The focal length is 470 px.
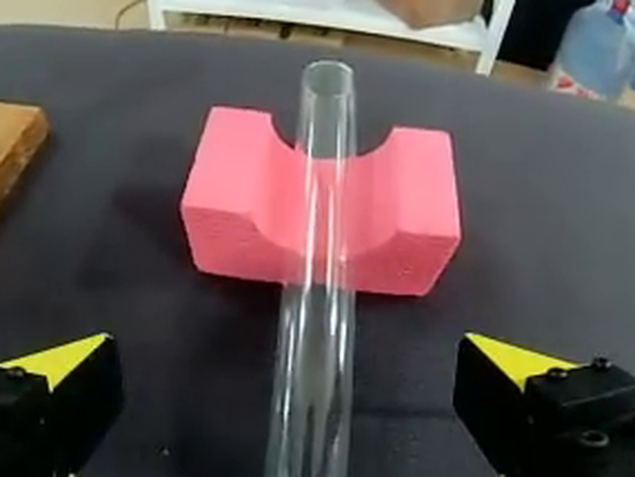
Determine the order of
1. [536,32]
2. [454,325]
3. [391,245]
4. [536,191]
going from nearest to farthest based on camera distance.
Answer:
[391,245], [454,325], [536,191], [536,32]

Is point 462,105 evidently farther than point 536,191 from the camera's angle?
Yes

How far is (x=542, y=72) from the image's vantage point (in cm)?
153.8

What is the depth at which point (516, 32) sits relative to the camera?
56.77 inches

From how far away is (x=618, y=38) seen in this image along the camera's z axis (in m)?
1.08

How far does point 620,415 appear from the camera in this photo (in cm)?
6.7

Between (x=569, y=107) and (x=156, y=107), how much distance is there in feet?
0.73

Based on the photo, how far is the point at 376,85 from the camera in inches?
8.79

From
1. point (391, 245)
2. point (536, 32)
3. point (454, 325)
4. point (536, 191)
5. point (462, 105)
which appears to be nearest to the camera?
point (391, 245)

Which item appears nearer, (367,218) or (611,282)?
(367,218)

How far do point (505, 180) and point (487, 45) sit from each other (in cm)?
139.7

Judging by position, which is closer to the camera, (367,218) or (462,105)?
(367,218)

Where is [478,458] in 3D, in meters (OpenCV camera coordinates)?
(0.049, 0.069, 0.129)

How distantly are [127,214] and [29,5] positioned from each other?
2140mm

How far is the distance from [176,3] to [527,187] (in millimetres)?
1486

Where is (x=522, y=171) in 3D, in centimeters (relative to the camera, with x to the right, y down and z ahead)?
(9.4, -2.8, 19.9)

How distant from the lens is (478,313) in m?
0.16

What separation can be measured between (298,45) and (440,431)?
200 mm

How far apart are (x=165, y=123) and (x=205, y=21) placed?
1491 millimetres

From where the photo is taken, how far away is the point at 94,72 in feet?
0.69

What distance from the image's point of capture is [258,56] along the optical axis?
0.751ft

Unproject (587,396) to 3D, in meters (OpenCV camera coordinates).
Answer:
(0.046, 0.029, 0.069)

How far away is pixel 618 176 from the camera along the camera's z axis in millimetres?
205
